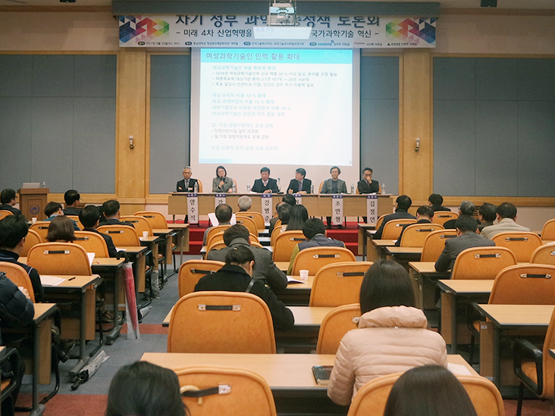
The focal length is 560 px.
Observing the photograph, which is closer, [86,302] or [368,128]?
[86,302]

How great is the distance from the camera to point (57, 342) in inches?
131

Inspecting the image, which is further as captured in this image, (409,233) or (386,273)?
(409,233)

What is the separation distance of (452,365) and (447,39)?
35.2 feet

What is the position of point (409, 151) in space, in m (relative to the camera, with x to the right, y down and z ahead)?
(2.75, -1.17, 11.62)

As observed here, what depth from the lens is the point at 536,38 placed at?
1159 cm

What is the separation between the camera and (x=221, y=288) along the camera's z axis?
2686 millimetres

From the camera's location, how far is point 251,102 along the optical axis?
11.2 m

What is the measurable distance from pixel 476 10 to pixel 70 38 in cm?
843

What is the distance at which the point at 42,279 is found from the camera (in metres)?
3.63

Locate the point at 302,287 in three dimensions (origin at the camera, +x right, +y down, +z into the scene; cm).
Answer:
(15, 50, 347)

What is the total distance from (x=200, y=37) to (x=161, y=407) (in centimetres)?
1083

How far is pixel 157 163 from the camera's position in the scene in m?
11.6

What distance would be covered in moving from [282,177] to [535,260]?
299 inches

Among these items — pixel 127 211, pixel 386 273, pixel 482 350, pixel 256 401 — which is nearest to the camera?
pixel 256 401

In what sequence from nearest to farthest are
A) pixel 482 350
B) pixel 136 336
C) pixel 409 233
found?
pixel 482 350 → pixel 136 336 → pixel 409 233

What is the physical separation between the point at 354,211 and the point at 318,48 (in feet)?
12.0

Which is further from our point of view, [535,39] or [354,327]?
[535,39]

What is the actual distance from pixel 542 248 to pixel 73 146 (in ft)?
32.7

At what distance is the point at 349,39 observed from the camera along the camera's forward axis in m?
11.1

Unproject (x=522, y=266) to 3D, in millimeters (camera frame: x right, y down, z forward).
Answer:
(1403, 334, 3185)

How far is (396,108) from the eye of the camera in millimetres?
11623

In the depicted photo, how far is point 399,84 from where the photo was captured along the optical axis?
11.6 metres
